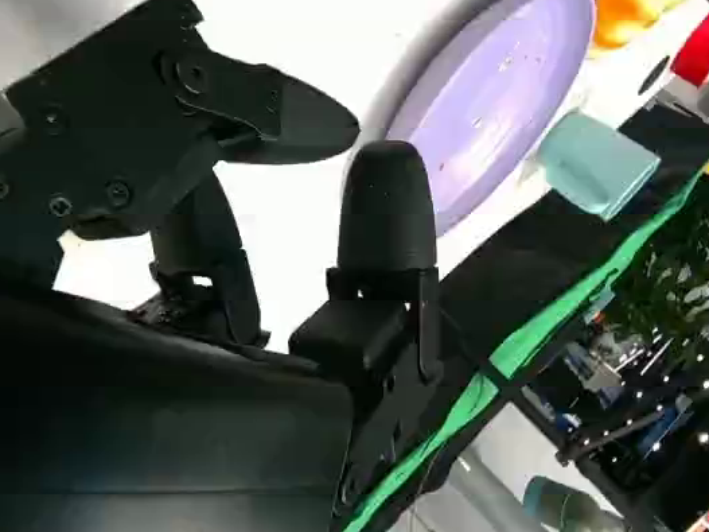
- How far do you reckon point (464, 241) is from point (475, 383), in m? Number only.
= 0.41
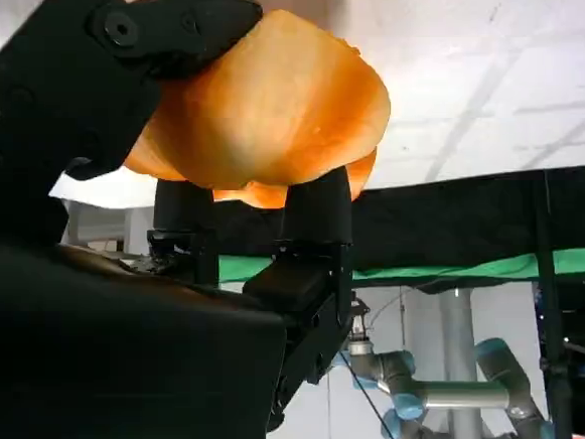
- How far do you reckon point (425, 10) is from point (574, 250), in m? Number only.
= 0.69
